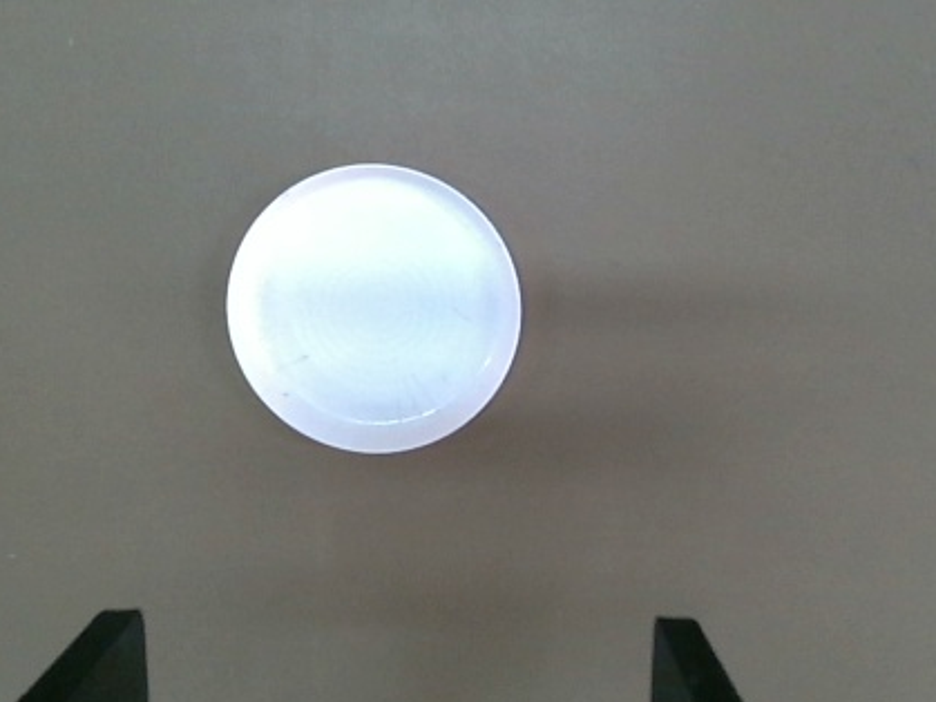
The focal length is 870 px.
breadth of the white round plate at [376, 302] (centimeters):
18.4
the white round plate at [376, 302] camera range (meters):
0.558
